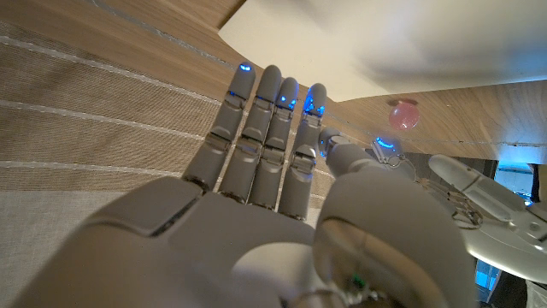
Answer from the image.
Prompt: please estimate depth for the ball
Give it in mm. Tell me briefly. Don't guess: give "unknown" if it isn't shown.
Response: The depth of the ball is 302mm.

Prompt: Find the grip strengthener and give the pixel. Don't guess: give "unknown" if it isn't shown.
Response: unknown

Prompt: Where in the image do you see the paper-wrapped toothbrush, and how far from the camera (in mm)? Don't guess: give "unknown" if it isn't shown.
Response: unknown

